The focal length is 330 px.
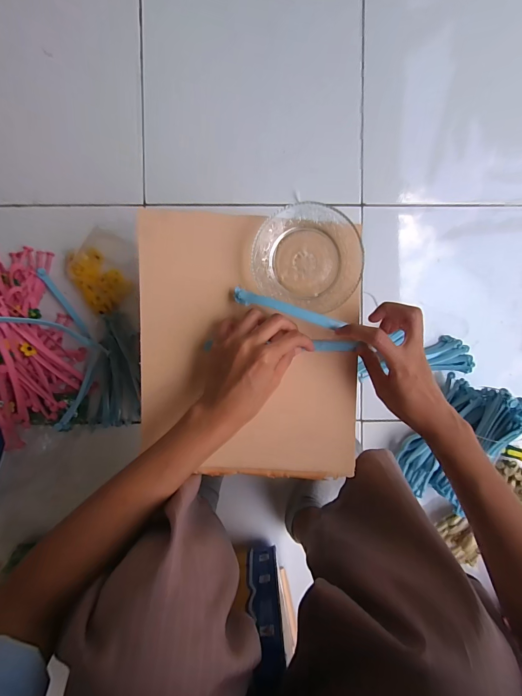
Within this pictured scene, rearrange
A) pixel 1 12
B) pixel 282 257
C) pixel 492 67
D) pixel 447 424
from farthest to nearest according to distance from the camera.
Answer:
pixel 492 67, pixel 1 12, pixel 282 257, pixel 447 424

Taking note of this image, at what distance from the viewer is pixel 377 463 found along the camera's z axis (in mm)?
410

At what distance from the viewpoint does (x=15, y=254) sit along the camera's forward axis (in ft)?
1.894

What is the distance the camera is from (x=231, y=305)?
1.183 ft

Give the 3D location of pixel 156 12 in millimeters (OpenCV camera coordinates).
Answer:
(-184, -590, 573)

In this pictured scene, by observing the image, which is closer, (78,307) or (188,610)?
(188,610)

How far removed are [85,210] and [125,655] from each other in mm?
619

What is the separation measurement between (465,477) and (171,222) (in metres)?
0.369

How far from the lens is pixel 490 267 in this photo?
1.877 ft

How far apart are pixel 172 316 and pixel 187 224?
0.320 feet

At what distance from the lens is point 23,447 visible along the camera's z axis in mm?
553

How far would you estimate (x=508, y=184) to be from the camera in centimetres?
65.1

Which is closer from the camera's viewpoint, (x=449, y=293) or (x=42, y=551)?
(x=42, y=551)

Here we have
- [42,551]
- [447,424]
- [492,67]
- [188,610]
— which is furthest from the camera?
[492,67]

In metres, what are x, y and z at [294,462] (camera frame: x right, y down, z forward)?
(0.037, 0.127, 0.361)

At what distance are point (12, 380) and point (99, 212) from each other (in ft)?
1.043

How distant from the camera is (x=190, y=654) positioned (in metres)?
0.191

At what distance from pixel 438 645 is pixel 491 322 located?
1.752 ft

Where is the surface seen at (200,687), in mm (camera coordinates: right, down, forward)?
(-35, 195, 187)

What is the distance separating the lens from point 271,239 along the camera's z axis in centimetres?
34.5

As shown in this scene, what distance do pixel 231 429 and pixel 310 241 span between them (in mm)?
212

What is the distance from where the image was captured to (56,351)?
0.568 metres

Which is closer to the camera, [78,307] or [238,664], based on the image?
[238,664]
